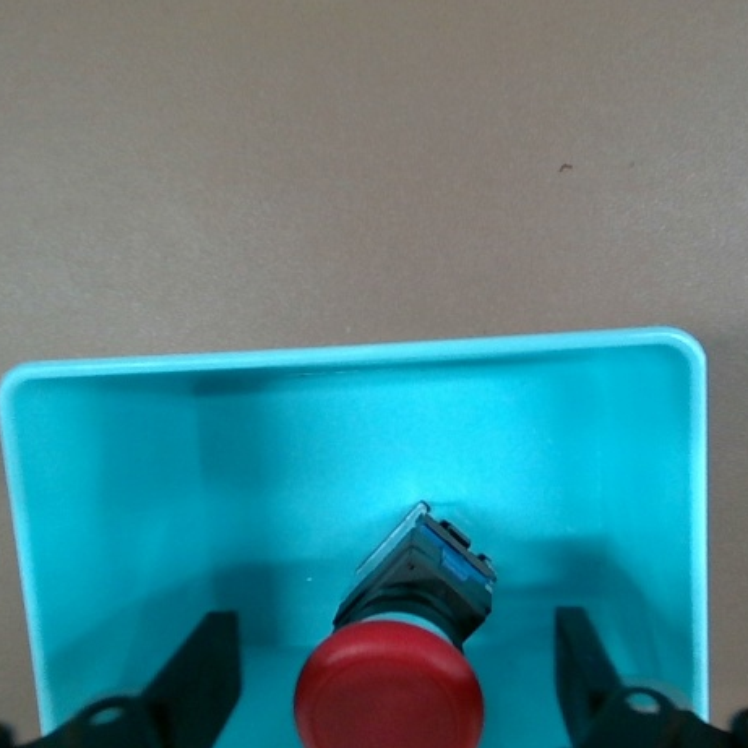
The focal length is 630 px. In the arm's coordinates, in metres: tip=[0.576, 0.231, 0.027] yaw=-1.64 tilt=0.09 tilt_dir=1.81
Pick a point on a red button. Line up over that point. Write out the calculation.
Red button: at (391, 703)
Where the gripper would land: (398, 630)
Gap right in the image ≈ 0.006 m
Gap up in the image ≈ 0.008 m, ignoring height (the point only appears below the landing spot because of the viewpoint)
Image right, in the arm's axes = (cos(yaw), sin(yaw)) = (cos(-1.64), sin(-1.64)) = (-0.069, -0.998)
Image up, in the arm's axes = (-sin(yaw), cos(yaw)) = (0.998, -0.069)
Move = gap right × image right + gap up × image up = 0.006 × (-0.069, -0.998) + 0.008 × (0.998, -0.069) = (0.008, -0.007) m
Goal = tip + move = (0.576, 0.231) + (0.008, -0.007) = (0.584, 0.224) m
Distance to move = √(0.008² + (-0.007)²) = 0.011 m
Lined up before moving (within 0.02 m)? 0.011 < 0.02, so yes
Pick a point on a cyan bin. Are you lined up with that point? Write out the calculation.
Cyan bin: at (109, 484)
Where the gripper would land: (398, 630)
Gap right in the image ≈ -0.067 m
Gap up in the image ≈ 0.042 m
Image right, in the arm's axes = (cos(yaw), sin(yaw)) = (cos(-1.64), sin(-1.64)) = (-0.069, -0.998)
Image up, in the arm's axes = (-sin(yaw), cos(yaw)) = (0.998, -0.069)
Move = gap right × image right + gap up × image up = -0.067 × (-0.069, -0.998) + 0.042 × (0.998, -0.069) = (0.047, 0.064) m
Goal = tip + move = (0.576, 0.231) + (0.047, 0.064) = (0.623, 0.295) m
Distance to move = √(0.047² + 0.064²) = 0.079 m
Lined up (within 0.02 m)? 0.079 ≥ 0.02, so no
